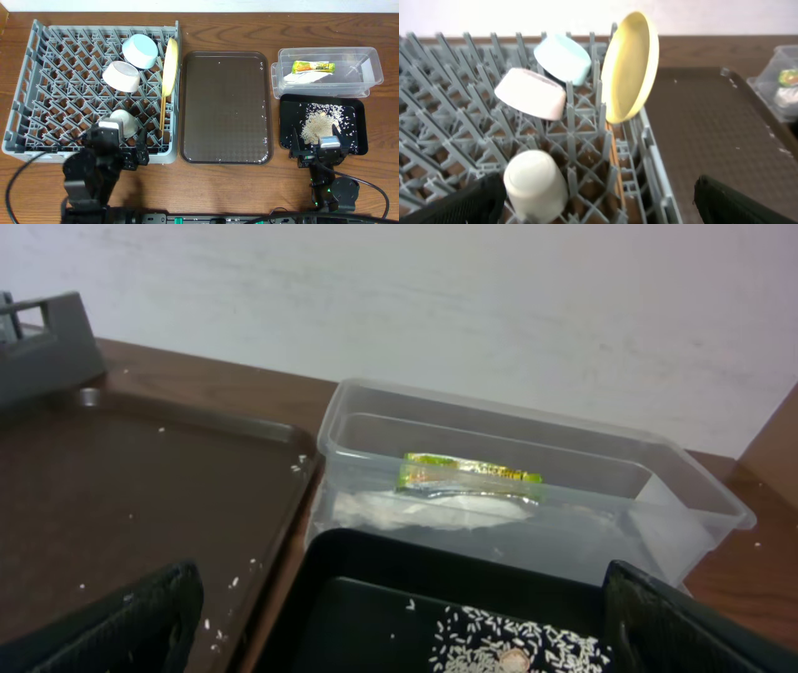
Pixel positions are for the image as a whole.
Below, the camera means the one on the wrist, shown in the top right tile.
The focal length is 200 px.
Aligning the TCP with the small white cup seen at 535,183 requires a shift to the left.
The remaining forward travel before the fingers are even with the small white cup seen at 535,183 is 89 millimetres.
